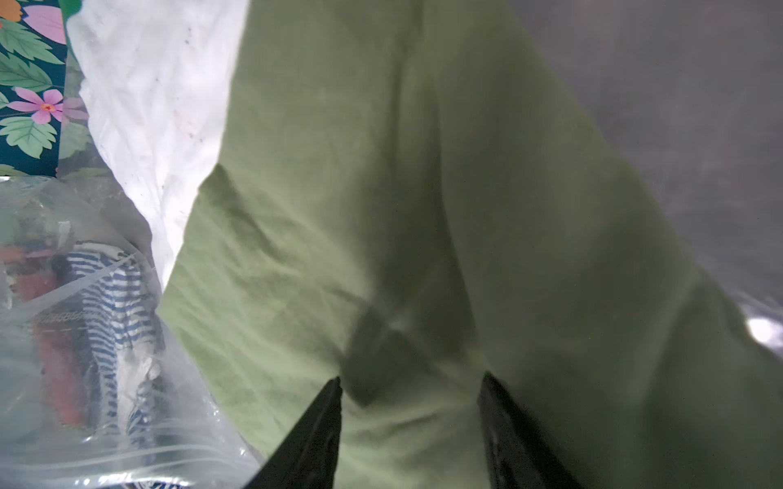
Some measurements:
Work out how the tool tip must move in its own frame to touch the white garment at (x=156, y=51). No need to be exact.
Left by 0.13 m; up by 0.11 m; forward by 0.11 m

